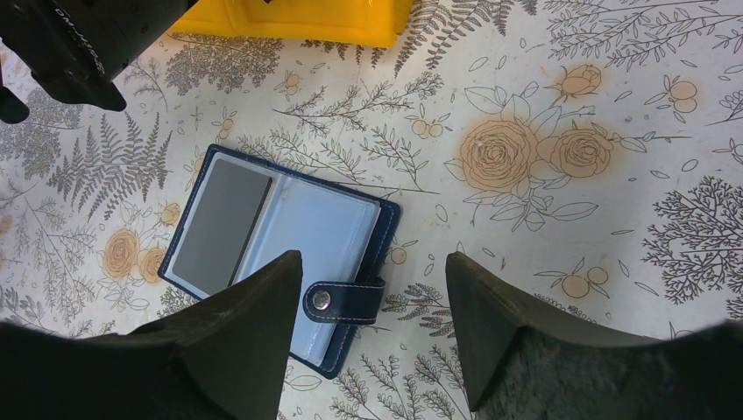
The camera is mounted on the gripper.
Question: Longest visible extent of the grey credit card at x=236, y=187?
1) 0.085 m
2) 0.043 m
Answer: 1

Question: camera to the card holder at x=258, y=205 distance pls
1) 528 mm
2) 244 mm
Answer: 2

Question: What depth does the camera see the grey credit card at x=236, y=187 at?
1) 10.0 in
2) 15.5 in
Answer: 1

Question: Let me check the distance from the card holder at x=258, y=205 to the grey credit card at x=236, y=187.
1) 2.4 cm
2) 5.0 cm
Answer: 1

